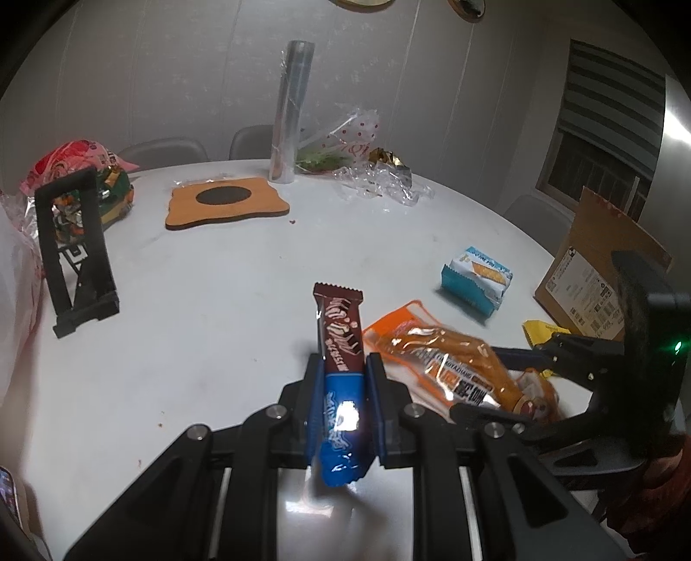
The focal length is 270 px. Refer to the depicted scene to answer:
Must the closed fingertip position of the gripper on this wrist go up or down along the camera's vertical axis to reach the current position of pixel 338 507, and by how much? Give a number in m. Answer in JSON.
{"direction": "down", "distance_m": 0.083}

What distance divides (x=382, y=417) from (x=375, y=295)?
0.610ft

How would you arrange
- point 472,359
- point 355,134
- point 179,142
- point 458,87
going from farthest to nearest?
point 458,87 > point 179,142 > point 355,134 > point 472,359

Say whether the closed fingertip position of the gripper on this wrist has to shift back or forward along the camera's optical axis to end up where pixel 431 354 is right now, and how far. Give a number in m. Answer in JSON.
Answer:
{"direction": "forward", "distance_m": 0.048}

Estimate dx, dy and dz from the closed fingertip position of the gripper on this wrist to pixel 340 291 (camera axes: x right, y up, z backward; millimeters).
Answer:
(-2, 35, -28)

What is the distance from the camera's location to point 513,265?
1.294 ft

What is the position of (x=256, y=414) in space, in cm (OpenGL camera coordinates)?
(-2.8, -4.0, -7.5)

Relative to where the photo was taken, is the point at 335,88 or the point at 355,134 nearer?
the point at 355,134

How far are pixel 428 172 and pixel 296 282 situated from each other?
145.7cm

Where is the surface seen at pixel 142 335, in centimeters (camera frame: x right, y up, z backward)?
(-16.3, -3.6, -16.6)

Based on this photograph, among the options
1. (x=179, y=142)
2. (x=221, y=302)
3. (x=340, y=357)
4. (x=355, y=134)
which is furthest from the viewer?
(x=179, y=142)

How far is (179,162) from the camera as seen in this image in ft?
2.170

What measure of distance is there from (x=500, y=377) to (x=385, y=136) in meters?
1.313

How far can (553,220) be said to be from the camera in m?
0.885

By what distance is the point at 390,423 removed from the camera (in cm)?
7.4

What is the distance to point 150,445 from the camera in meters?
0.107

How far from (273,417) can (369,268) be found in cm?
23.6

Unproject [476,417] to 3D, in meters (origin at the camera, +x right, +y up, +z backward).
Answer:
(0.081, -0.077, -0.135)

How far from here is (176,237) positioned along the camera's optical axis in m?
0.279

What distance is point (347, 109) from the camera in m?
0.505

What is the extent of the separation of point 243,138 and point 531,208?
4.148 feet

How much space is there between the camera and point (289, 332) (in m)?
0.203

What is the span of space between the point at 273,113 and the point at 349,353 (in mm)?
1120

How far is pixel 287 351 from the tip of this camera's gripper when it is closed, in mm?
73

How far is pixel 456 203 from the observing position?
2.063ft

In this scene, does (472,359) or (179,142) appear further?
(179,142)
